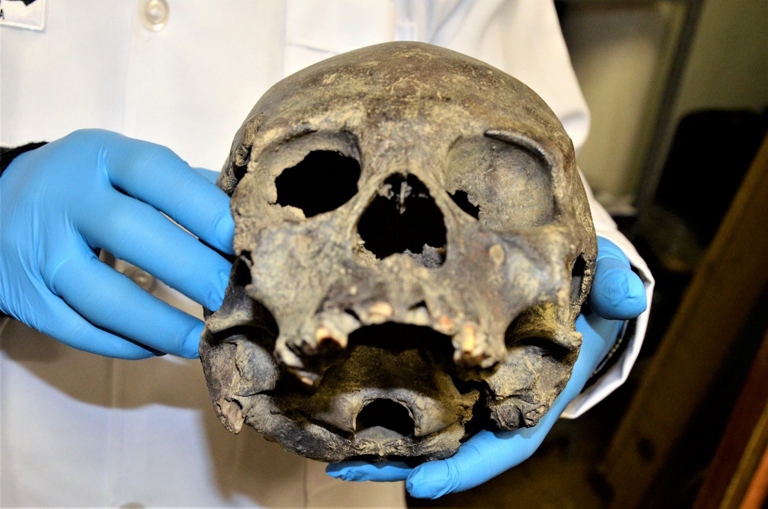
In camera coordinates, the blue nitrile glove near (521, 442) has a depth of 35.8 cm.
